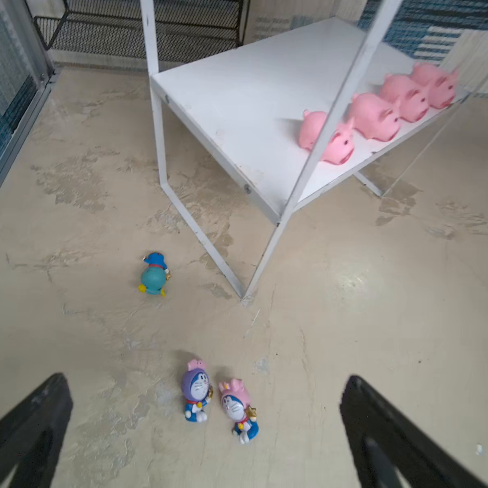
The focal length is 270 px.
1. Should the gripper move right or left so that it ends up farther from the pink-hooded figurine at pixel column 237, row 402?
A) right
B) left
B
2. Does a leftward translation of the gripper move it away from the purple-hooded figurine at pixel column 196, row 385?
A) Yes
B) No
B
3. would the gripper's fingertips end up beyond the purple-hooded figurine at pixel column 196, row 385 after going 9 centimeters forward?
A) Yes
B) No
B
